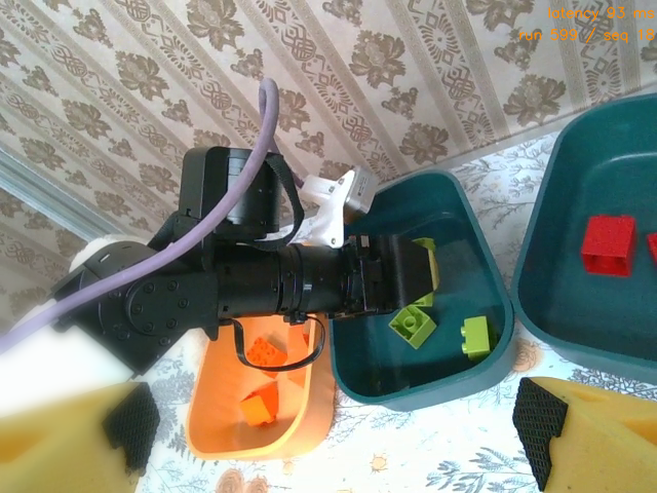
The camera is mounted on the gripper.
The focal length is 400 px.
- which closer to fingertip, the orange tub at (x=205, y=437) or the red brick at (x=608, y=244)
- The red brick
